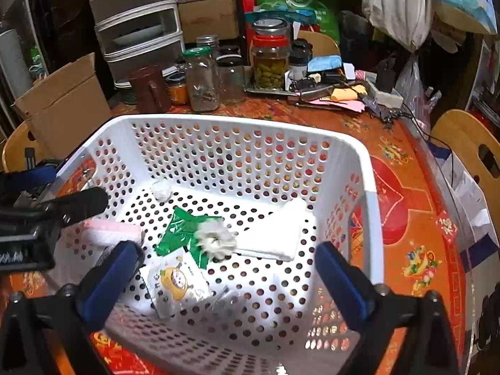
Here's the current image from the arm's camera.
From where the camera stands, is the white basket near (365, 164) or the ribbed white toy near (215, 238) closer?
the white basket
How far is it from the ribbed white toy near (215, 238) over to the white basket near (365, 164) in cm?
16.6 cm
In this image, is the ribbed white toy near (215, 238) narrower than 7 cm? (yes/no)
yes
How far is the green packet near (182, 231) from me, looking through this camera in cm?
25.1 cm
